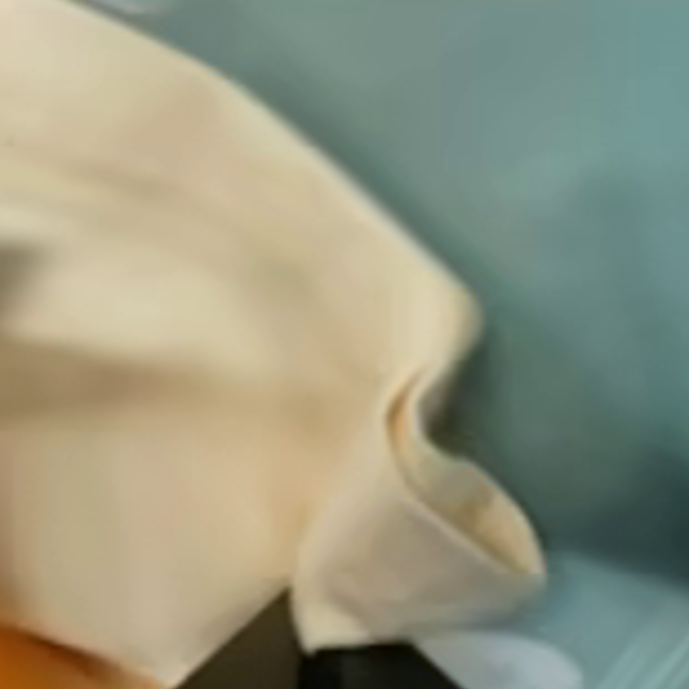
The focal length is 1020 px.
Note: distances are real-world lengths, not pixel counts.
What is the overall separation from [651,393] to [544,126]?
39 mm

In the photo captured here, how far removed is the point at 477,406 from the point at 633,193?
46 millimetres

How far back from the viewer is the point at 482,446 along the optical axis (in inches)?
6.48

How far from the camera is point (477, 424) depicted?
163mm

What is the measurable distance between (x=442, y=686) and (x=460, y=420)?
0.04 meters

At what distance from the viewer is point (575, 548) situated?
16.1cm

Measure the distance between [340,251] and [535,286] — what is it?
0.111ft

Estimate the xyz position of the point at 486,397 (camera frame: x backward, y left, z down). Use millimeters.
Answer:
(-160, -22, 8)

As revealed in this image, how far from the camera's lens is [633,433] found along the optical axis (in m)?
0.14

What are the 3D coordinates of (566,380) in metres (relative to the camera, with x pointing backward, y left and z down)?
(-0.149, -0.032, 0.005)

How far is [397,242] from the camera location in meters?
0.16

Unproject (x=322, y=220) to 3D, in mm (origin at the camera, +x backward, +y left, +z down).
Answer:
(-163, 4, -20)

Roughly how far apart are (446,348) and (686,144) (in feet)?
0.16

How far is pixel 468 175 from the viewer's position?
14.3 cm

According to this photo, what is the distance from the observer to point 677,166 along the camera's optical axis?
0.12 m

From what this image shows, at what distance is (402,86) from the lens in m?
0.14

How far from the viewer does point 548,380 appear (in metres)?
0.15
